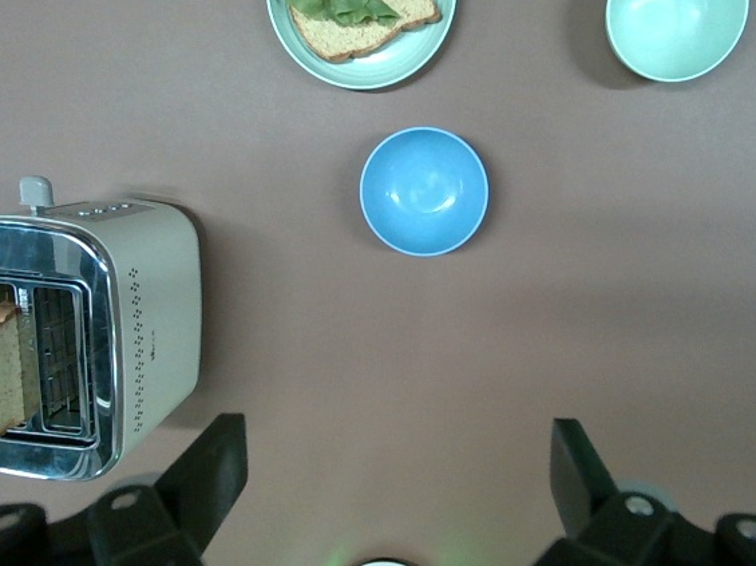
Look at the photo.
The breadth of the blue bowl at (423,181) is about 5.3 inches.
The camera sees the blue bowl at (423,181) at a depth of 23.0 inches.
